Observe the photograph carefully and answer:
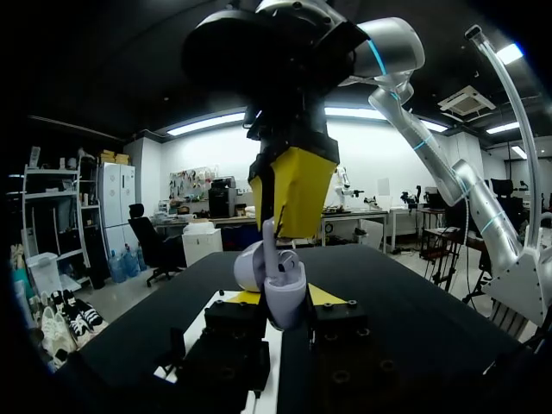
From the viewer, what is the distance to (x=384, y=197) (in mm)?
2531

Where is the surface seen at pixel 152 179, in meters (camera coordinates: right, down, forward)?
(-2.814, -0.774, 2.931)

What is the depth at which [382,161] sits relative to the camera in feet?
9.953

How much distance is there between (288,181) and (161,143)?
4557mm

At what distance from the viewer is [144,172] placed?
8.805 feet

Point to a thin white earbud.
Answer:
(269, 235)

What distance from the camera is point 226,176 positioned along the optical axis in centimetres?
314.9

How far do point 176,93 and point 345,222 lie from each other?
4.104 metres

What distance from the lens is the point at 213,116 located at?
100.73 inches

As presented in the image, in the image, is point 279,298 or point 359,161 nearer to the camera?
point 279,298

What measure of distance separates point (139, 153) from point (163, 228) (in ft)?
5.498

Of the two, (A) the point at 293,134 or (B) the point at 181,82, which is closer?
(A) the point at 293,134

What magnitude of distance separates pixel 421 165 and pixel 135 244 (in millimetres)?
5796

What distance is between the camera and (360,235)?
2939 millimetres

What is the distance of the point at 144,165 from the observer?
265.9 cm

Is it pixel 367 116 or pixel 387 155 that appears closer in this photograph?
pixel 367 116

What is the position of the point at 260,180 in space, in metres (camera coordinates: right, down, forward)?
(-0.016, -0.022, 0.106)

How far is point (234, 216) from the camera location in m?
2.832
